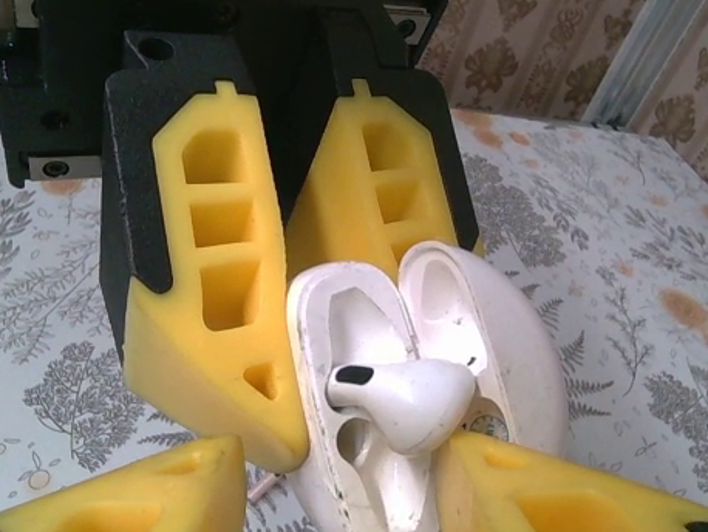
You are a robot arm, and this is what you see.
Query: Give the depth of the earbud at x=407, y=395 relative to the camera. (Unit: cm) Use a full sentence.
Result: Looking through the camera, the earbud at x=407, y=395 is about 8.6 cm away.
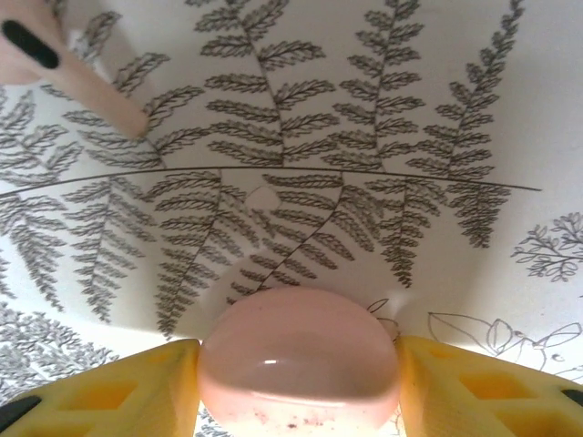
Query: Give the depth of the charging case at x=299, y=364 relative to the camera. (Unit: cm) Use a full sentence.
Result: Looking through the camera, the charging case at x=299, y=364 is about 7.7 cm away.
